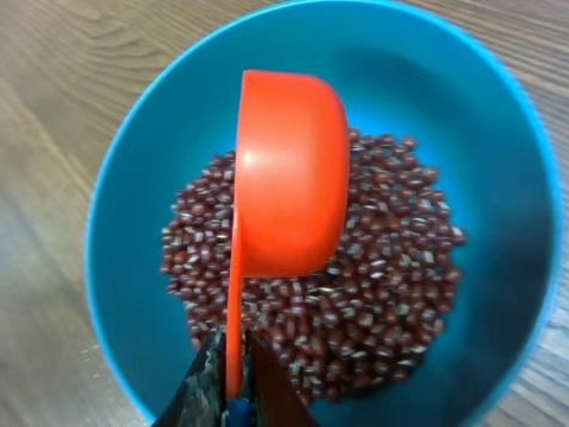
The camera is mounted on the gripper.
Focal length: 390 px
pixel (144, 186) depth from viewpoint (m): 0.18
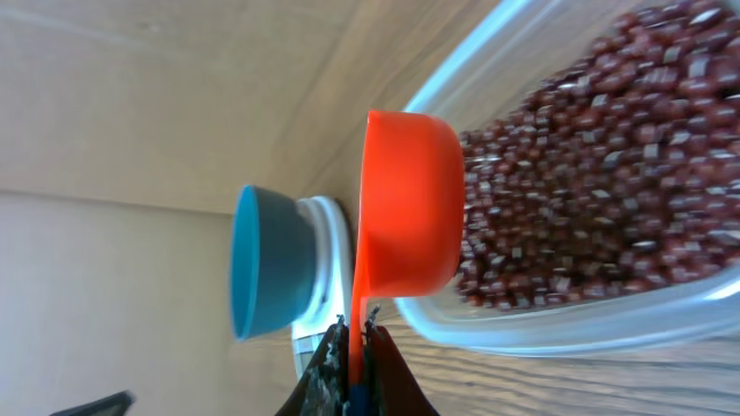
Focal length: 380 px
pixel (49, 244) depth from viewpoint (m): 0.96
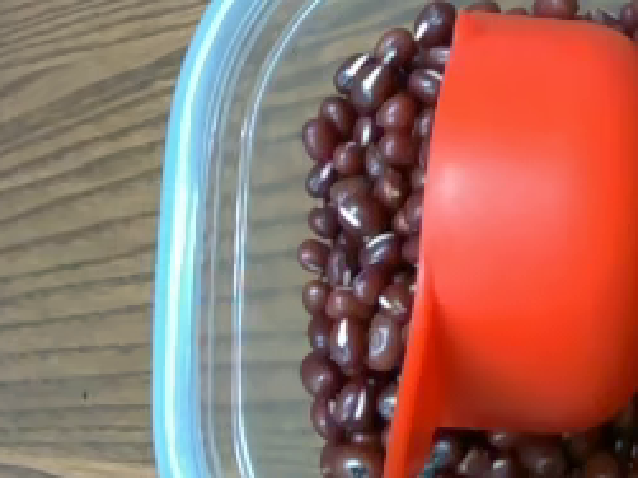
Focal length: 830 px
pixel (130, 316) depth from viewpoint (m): 0.24
